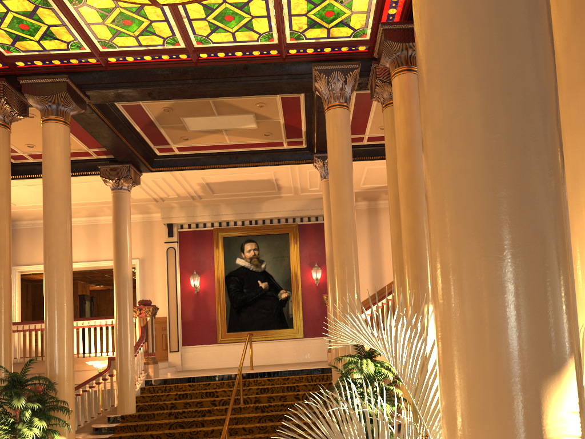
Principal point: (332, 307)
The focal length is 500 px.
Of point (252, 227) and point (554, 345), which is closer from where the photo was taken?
point (554, 345)

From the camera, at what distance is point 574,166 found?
2.14 m

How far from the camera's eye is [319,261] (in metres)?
15.0

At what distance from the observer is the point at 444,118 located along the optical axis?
1224 mm

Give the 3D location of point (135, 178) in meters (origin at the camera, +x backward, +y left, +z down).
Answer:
(-10.13, 4.05, -2.64)

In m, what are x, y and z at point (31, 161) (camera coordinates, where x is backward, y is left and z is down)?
(-10.18, 6.19, -3.00)

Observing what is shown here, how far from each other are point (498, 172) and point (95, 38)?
278 inches

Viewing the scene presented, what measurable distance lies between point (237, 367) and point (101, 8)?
9.58 m

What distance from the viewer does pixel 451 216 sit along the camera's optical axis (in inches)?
47.5

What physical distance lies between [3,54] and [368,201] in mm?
10284

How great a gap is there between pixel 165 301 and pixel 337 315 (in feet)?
31.5

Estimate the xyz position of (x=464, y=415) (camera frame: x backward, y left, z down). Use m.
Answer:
(-1.18, -0.32, 0.25)

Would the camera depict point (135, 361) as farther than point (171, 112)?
Yes

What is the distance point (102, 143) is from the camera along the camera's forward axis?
8.91m

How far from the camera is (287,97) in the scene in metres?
8.31

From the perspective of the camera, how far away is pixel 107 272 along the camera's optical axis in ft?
53.0

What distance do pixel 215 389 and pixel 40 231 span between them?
8.75m

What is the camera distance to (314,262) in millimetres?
14959

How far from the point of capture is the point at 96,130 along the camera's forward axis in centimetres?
836

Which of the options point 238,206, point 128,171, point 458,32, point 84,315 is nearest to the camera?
point 458,32

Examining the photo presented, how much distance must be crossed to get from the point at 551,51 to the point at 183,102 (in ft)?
26.7

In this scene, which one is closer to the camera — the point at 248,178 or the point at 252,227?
the point at 248,178

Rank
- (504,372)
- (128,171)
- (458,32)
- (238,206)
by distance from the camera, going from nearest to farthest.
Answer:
(504,372) < (458,32) < (128,171) < (238,206)
